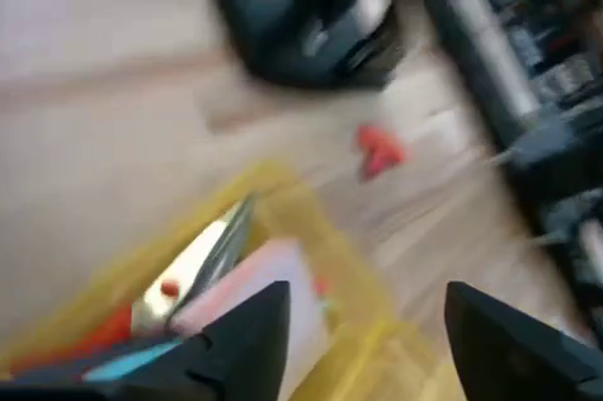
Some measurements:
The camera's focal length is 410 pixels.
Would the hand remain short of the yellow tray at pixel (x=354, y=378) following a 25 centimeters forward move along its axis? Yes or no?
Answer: No
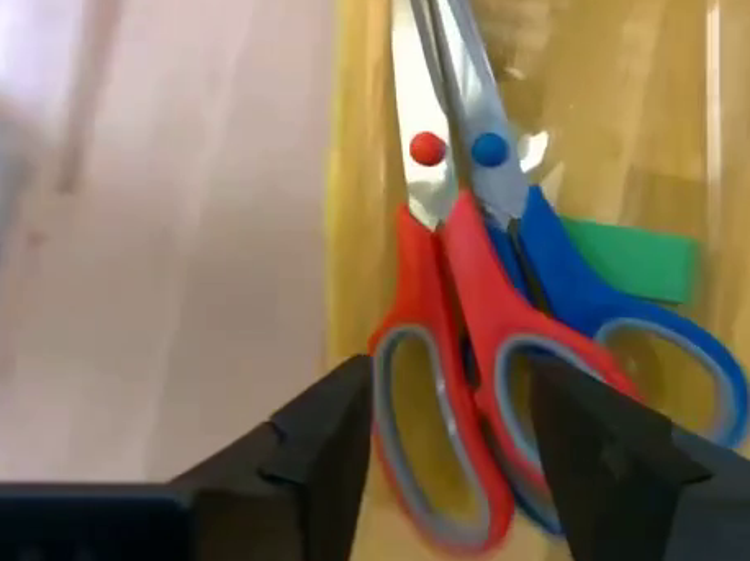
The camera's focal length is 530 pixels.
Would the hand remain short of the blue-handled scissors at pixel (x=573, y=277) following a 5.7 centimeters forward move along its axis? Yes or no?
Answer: No
